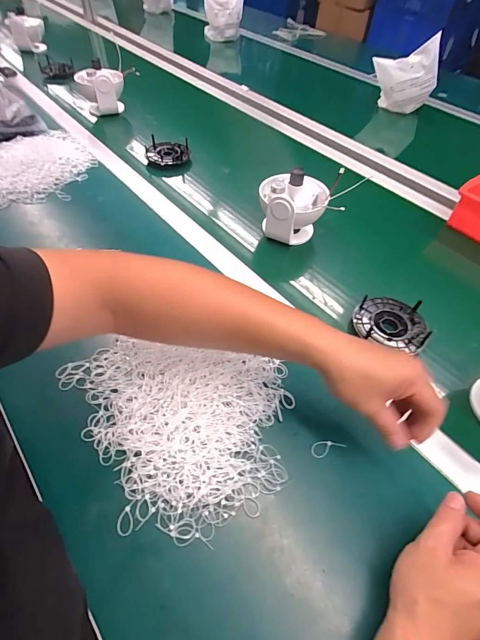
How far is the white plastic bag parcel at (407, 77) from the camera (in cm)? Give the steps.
Endpoints: (441, 30), (379, 107)
Real size ≈ 27.5 cm
Size in the image = √((441 - 379)² + (107 - 30)²) = 99 px
Focal length ≈ 340 px
Depth = focal length × real size / size in the image = 340 × 27.5 / 99 = 94.4 cm
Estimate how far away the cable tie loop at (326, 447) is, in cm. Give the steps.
Endpoints: (313, 457), (342, 443)
Real size ≈ 3.7 cm
Size in the image = √((342 - 313)² + (457 - 443)²) = 32 px
Depth = focal length × real size / size in the image = 340 × 3.7 / 32 = 39.3 cm
